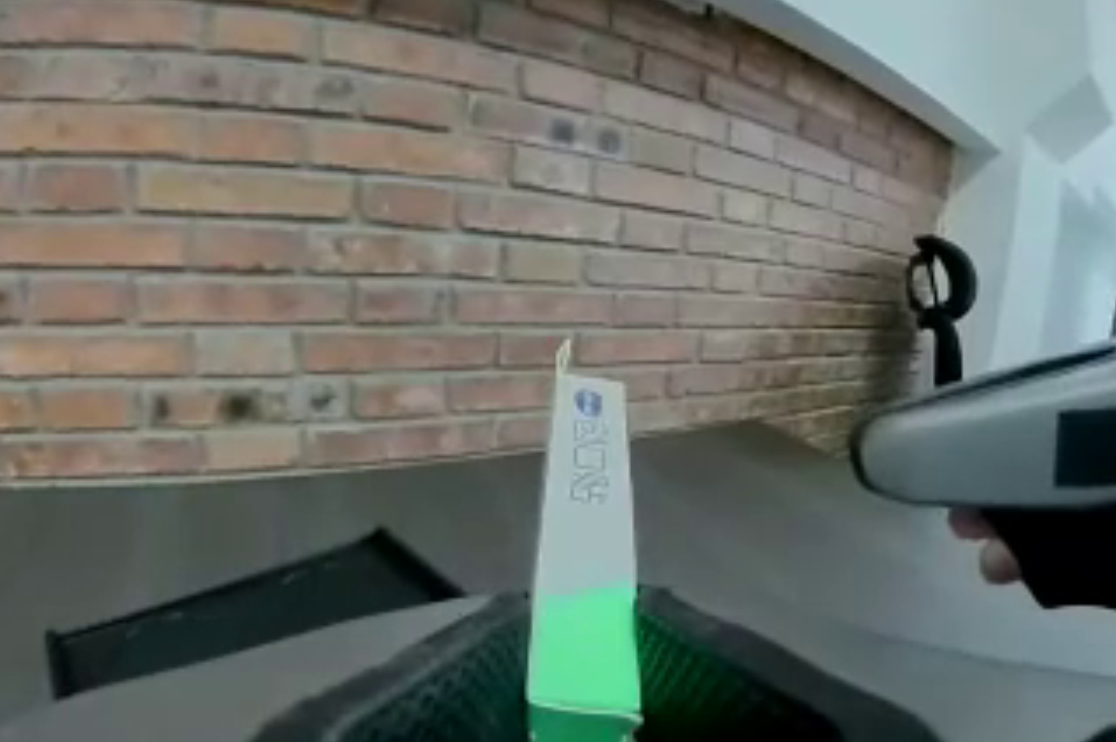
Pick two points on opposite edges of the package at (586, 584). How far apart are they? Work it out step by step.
Actual size ≈ 2.2 cm
Endpoints: (532, 580), (633, 589)
Size in the image = sqrt((633 - 532)^2 + (589 - 580)^2) = 101 px
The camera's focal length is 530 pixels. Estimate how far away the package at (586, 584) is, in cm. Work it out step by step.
Distance = focal length * actual size / size in the image = 530 * 2.2 / 101 = 11.5 cm
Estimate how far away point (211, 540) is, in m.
0.44
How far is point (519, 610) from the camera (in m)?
0.10
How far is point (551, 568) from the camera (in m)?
0.11
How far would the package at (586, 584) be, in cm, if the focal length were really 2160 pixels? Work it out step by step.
Distance = focal length * actual size / size in the image = 2160 * 2.2 / 101 = 47.0 cm
